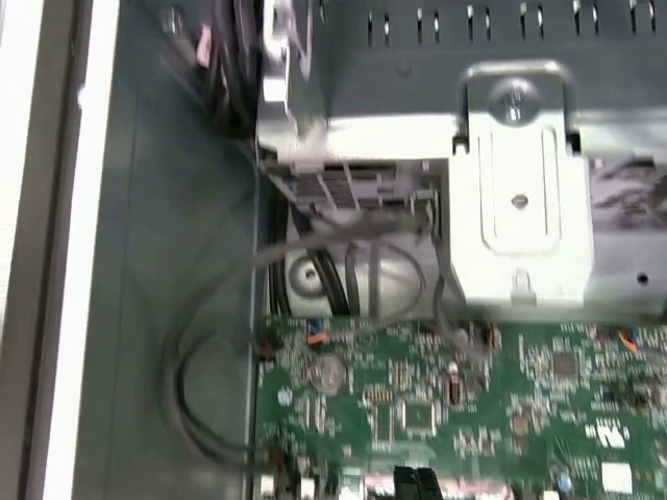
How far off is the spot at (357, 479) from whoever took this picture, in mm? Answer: roughly 216 millimetres
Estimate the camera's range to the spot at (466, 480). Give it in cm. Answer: roughly 21.4 centimetres
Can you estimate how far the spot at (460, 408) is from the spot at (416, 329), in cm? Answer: roughly 4.7 centimetres
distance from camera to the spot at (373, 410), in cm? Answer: roughly 21.7 centimetres
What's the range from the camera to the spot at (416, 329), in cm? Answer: roughly 21.8 centimetres
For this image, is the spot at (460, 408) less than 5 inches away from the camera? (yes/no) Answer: no
